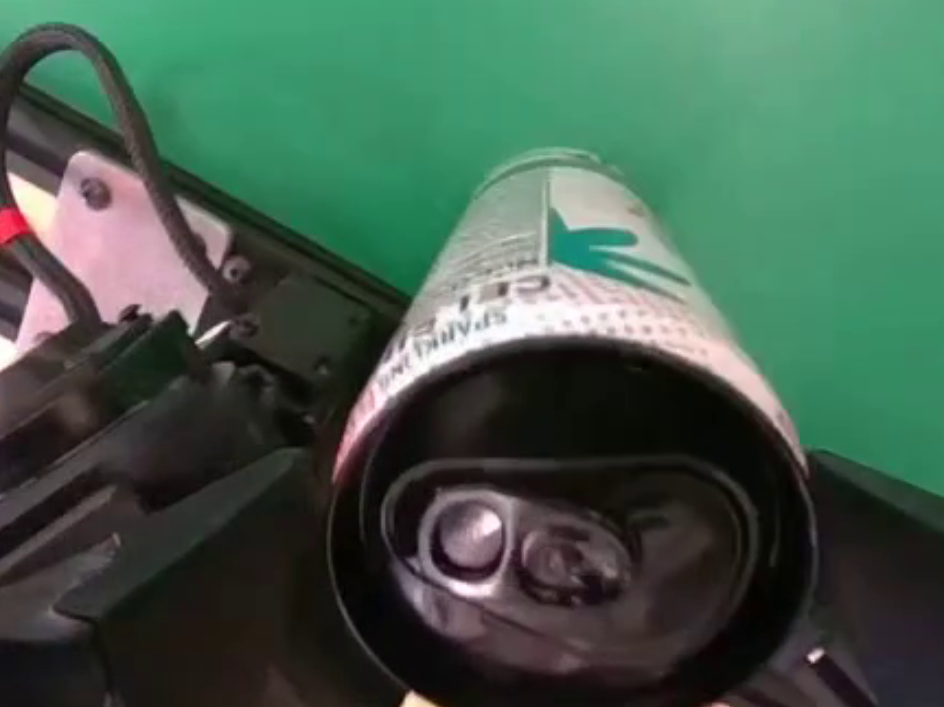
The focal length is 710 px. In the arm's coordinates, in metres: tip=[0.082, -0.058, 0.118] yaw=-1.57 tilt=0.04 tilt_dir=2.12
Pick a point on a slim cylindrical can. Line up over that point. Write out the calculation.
Slim cylindrical can: pixel (563, 458)
Going straight down, the gripper lands at: (555, 478)
Error right in the picture ≈ -0.001 m
Error up in the picture ≈ 0.017 m
Picture right, in the arm's axes = (cos(yaw), sin(yaw)) = (cos(-1.57), sin(-1.57)) = (0.001, -1.000)
Picture up, in the arm's axes = (-sin(yaw), cos(yaw)) = (1.000, 0.001)
Move = error right × picture right + error up × picture up = -0.001 × (0.001, -1.000) + 0.017 × (1.000, 0.001) = (0.017, 0.001) m
New position = tip + move = (0.082, -0.058) + (0.017, 0.001) = (0.099, -0.057) m
Distance to move = √(0.017² + 0.001²) = 0.017 m
Lined up already (within 0.02 m)? 0.017 < 0.02, so yes
